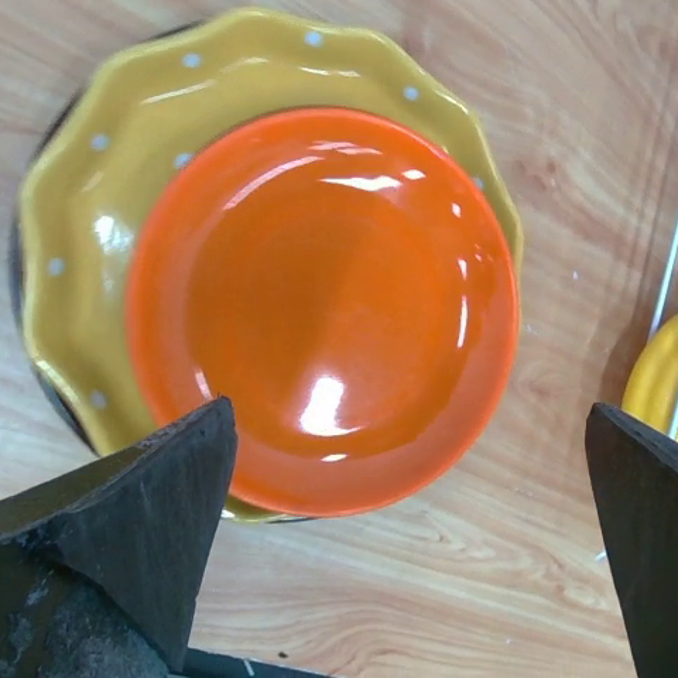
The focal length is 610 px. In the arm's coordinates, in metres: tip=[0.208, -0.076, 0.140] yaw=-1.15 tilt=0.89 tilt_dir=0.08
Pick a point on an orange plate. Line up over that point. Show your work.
Orange plate: at (324, 293)
Going straight down, the gripper lands at: (316, 373)
Gap right in the image ≈ 0.002 m
Gap up in the image ≈ 0.032 m
Image right, in the arm's axes = (cos(yaw), sin(yaw)) = (cos(-1.15), sin(-1.15)) = (0.408, -0.913)
Image up, in the arm's axes = (-sin(yaw), cos(yaw)) = (0.913, 0.408)
Move = gap right × image right + gap up × image up = 0.002 × (0.408, -0.913) + 0.032 × (0.913, 0.408) = (0.030, 0.011) m
Target = tip + move = (0.208, -0.076) + (0.030, 0.011) = (0.238, -0.065) m
Length of the move = √(0.030² + 0.011²) = 0.032 m
Lined up to begin with (within 0.02 m)? 0.032 ≥ 0.02, so no
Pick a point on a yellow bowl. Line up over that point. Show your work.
Yellow bowl: at (653, 387)
Going straight down, the gripper lands at: (316, 373)
Gap right in the image ≈ 0.172 m
Gap up in the image ≈ -0.013 m
Image right, in the arm's axes = (cos(yaw), sin(yaw)) = (cos(-1.15), sin(-1.15)) = (0.408, -0.913)
Image up, in the arm's axes = (-sin(yaw), cos(yaw)) = (0.913, 0.408)
Move = gap right × image right + gap up × image up = 0.172 × (0.408, -0.913) + (-0.013) × (0.913, 0.408) = (0.058, -0.162) m
Target = tip + move = (0.208, -0.076) + (0.058, -0.162) = (0.266, -0.238) m
Length of the move = √(0.058² + (-0.162)²) = 0.172 m
Lined up to begin with (within 0.02 m)? 0.172 ≥ 0.02, so no
